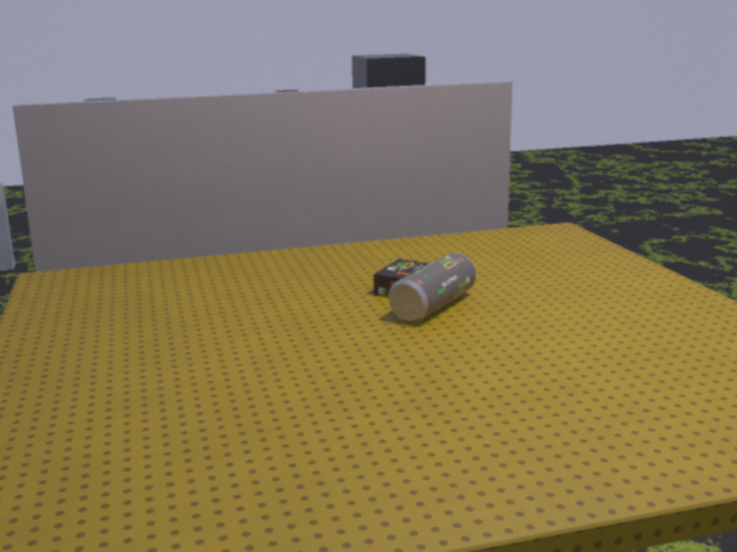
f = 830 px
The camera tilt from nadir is 72 deg.
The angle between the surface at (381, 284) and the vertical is 0 deg.
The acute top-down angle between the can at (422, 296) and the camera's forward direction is 33 deg.
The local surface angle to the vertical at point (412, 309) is 0 deg.
